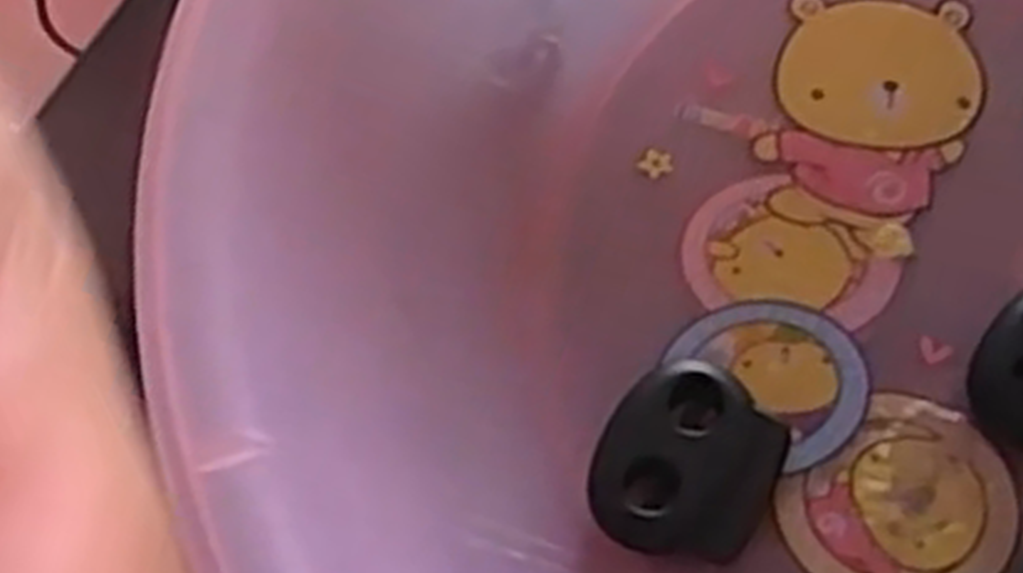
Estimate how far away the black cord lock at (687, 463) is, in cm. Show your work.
Edges: (722, 370), (648, 556)
True size ≈ 2.2 cm
Apparent size = √((722 - 648)² + (556 - 370)²) = 200 px
Focal length ≈ 1500 px
Distance from the camera = focal length · true size / apparent size = 1500 · 2.2 / 200 = 16.5 cm
